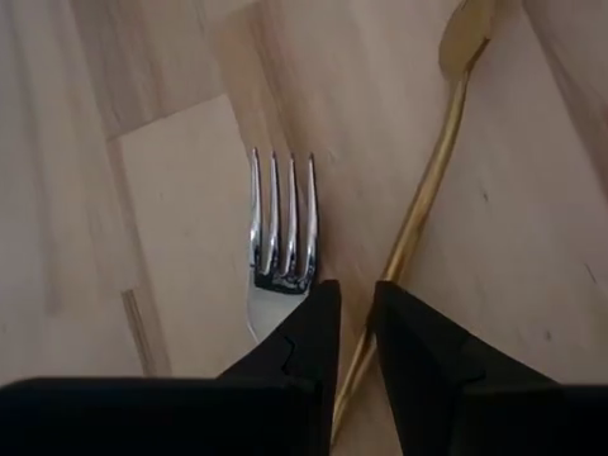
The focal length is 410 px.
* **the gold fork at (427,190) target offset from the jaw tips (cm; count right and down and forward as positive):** 1.9, -2.6, 2.0
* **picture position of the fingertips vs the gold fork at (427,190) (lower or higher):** lower
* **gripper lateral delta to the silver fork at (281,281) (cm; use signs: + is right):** -2.4
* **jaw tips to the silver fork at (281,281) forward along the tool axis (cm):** 1.5
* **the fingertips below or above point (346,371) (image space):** above
